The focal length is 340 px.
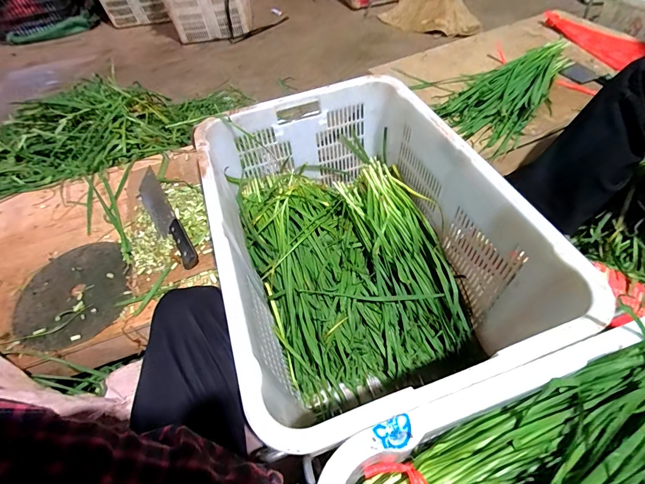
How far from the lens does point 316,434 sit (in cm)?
35.4

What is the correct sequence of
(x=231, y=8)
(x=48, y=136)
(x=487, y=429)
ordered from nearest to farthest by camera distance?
(x=487, y=429) < (x=48, y=136) < (x=231, y=8)

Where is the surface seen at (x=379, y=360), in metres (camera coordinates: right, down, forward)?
(0.117, 0.243, 0.695)

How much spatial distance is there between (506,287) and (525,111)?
15.77 inches

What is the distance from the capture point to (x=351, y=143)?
85.7 cm

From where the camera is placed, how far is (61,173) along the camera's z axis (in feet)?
2.581

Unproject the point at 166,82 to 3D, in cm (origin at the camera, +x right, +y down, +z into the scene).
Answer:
(-66.7, -68.3, 144.7)

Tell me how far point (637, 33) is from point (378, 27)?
94.0cm

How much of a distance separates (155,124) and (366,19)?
1.209m

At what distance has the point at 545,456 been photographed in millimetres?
344

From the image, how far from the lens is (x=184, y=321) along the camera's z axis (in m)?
0.415

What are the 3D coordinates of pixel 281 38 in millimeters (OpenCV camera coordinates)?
(-195, -955, 1589)

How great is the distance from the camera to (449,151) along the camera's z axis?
0.620 m

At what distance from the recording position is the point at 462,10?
1499 millimetres

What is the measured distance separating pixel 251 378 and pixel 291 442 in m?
0.082

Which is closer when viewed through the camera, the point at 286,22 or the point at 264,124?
the point at 264,124

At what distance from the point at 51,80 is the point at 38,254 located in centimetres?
140.2

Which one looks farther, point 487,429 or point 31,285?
point 31,285

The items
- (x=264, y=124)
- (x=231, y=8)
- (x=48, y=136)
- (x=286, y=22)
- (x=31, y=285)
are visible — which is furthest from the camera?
(x=286, y=22)

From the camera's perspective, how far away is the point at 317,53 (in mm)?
1450

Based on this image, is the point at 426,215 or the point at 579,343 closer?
the point at 579,343

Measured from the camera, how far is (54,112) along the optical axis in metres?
0.864

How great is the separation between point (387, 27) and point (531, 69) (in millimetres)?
951
